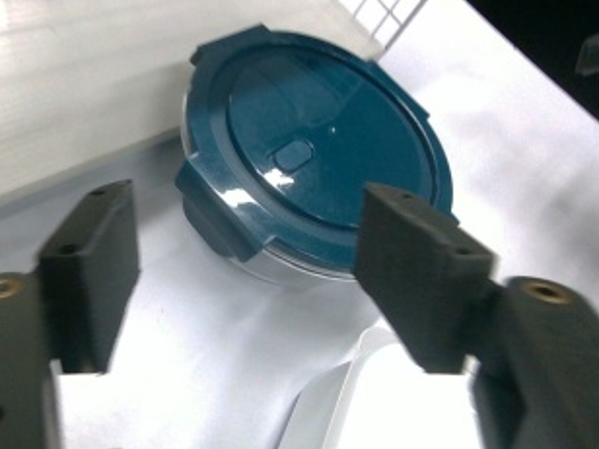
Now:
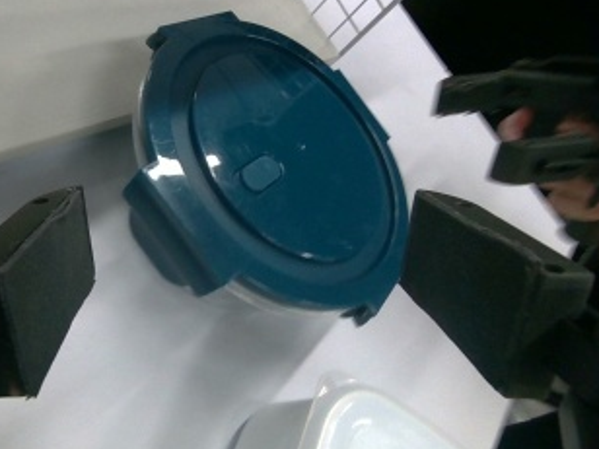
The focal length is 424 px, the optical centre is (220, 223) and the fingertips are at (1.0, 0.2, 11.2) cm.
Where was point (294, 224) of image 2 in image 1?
[327, 195]
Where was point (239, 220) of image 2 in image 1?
[273, 195]
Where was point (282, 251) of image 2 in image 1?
[316, 220]
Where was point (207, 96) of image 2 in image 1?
[241, 96]
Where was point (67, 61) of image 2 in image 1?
[130, 87]
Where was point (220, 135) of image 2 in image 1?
[254, 126]
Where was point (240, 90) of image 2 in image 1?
[273, 88]
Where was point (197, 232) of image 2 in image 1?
[235, 206]
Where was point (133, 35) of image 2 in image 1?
[183, 59]
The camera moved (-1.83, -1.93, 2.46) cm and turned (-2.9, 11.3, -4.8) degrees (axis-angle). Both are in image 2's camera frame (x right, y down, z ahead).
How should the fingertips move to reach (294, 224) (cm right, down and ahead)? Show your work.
Match in image 1: (327, 195)
Lens distortion: small
With the camera's turn undone = (327, 195) rotated by (2.9, -11.3, 4.8) degrees = (244, 180)
Disparity in x = 244 - 294 = -50 px
Pixels from centre = 244 - 220 = 24 px
Depth = (focal length · move right - pixels from centre · move ahead) / disparity = (424 · (-1.83) - 24 · 2.46) / (-50) = (-775.92 - 59.04) / (-50) = -834.96 / (-50) = 16.7 cm
Right of the camera = (x - centre x) · depth / focal length = (294 - 220) · 16.7 / 424 = 2.9 cm
Down from the camera = (y - centre y) · depth / focal length = (224 - 223) · 16.7 / 424 = 0.0 cm
From the fingertips = (right, down, depth) - fingertips = (2.9, 0.0, 16.7) - (1.0, 0.2, 11.2) = (1.9, -0.2, 5.5) cm
If I closed now, would that point be between the fingertips? no
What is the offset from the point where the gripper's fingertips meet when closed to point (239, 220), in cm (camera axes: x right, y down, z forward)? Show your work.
Match in image 1: (273, 195)
Lens distortion: small
With the camera's turn undone = (273, 195) rotated by (2.9, -11.3, 4.8) degrees = (192, 175)
Disparity in x = 192 - 239 = -47 px
Pixels from centre = 192 - 220 = -28 px
Depth = (focal length · move right - pixels from centre · move ahead) / disparity = (424 · (-1.83) - (-28) · 2.46) / (-47) = (-775.92 - (-68.88)) / (-47) = -707.04 / (-47) = 15.0 cm
Right of the camera = (x - centre x) · depth / focal length = (239 - 220) · 15.0 / 424 = 0.7 cm
Down from the camera = (y - centre y) · depth / focal length = (220 - 223) · 15.0 / 424 = -0.1 cm
From the fingertips = (right, down, depth) - fingertips = (0.7, -0.1, 15.0) - (1.0, 0.2, 11.2) = (-0.3, -0.3, 3.8) cm
If I closed now, would that point be between the fingertips? no
